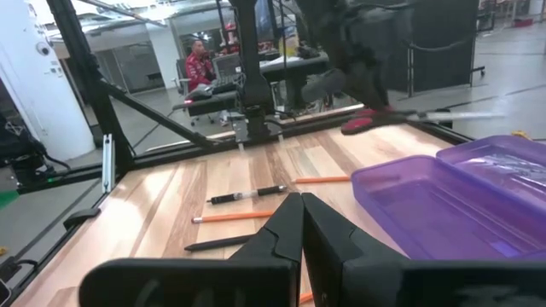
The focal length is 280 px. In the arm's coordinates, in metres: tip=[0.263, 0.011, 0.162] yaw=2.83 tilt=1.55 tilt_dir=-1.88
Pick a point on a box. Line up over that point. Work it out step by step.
Box: at (444, 205)
Going straight down, the gripper lands: below the image
Error right in the image ≈ 0.201 m
Error up in the image ≈ 0.231 m
Image right, in the arm's axes = (cos(yaw), sin(yaw)) = (cos(2.83), sin(2.83)) = (-0.952, 0.307)
Image up, in the arm's axes = (-sin(yaw), cos(yaw)) = (-0.307, -0.952)
Move = error right × image right + error up × image up = 0.201 × (-0.952, 0.307) + 0.231 × (-0.307, -0.952) = (-0.262, -0.158) m
Goal = tip + move = (0.263, 0.011) + (-0.262, -0.158) = (0.001, -0.147) m
Length of the move = √((-0.262)² + (-0.158)²) = 0.306 m
Lined up before the move (within 0.02 m)? 0.306 ≥ 0.02, so no
